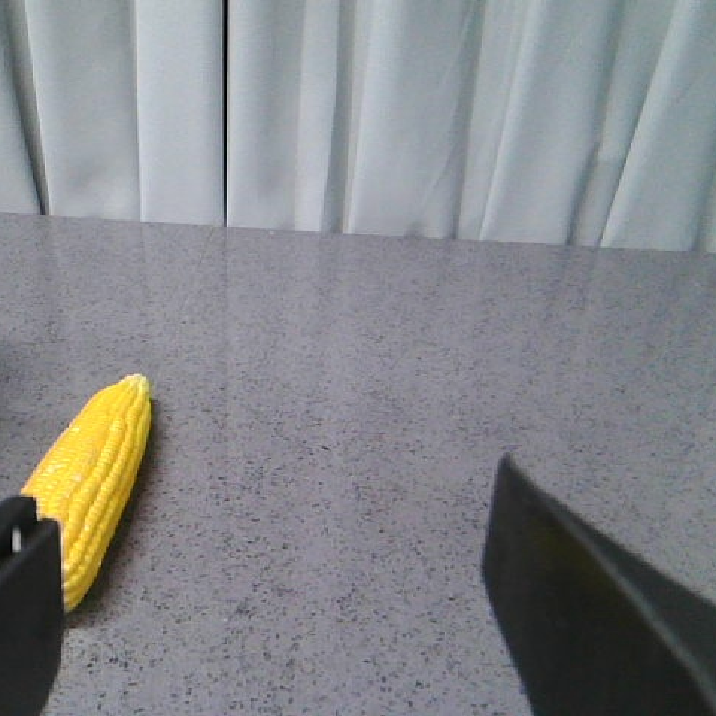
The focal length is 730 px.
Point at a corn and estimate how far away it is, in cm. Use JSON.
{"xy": [82, 484], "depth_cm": 36.7}
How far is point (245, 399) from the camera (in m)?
0.509
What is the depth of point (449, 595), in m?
0.370
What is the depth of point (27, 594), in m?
0.102
